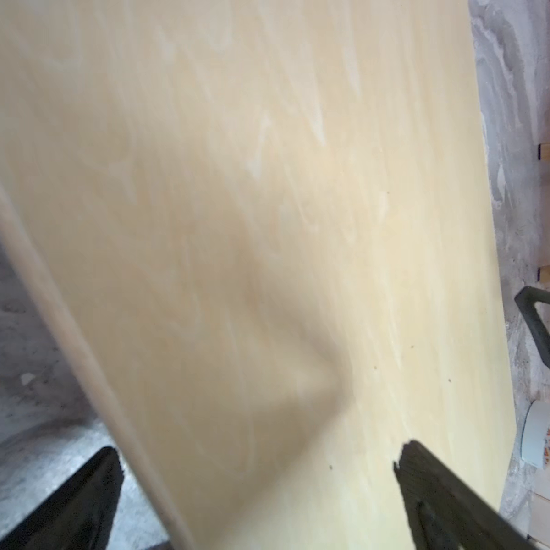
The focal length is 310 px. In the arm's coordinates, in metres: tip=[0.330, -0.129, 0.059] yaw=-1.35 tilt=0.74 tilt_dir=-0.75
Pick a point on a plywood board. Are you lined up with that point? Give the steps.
Plywood board: at (224, 165)
Where the gripper would land if lowered straight down: (261, 455)
Gap right in the image ~ -0.012 m
Gap up in the image ~ 0.080 m
Image right, in the arm's axes = (cos(yaw), sin(yaw)) = (cos(-1.35), sin(-1.35)) = (0.219, -0.976)
Image up, in the arm's axes = (-sin(yaw), cos(yaw)) = (0.976, 0.219)
Move = gap right * image right + gap up * image up = -0.012 * (0.219, -0.976) + 0.080 * (0.976, 0.219) = (0.075, 0.029) m
Goal = tip + move = (0.330, -0.129) + (0.075, 0.029) = (0.405, -0.100) m
Distance to move = sqrt(0.075**2 + 0.029**2) = 0.080 m
Lined up (within 0.02 m)? 0.080 >= 0.02, so no
